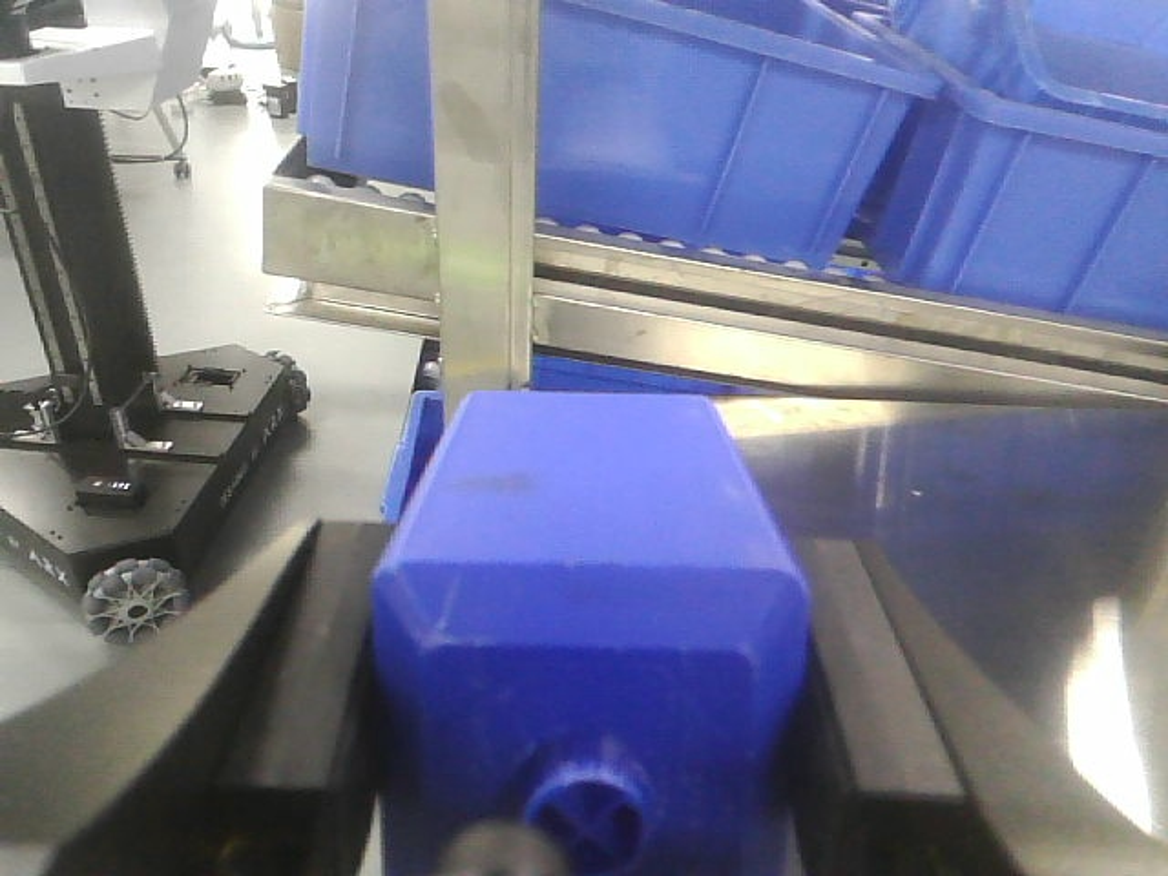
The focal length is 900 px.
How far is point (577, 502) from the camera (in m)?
0.096
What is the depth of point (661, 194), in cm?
70.5
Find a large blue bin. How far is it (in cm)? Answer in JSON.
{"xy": [732, 126], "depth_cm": 68.0}
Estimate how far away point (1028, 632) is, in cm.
48.3
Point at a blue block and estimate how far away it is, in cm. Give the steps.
Position in the image: (590, 592)
Opposite edges: (375, 634), (807, 634)
Size in the image = 807 - 375 = 432 px
Physical size ≈ 4.0 cm
Distance = focal length · physical size / size in the image = 900 · 4.0 / 432 = 8.3 cm
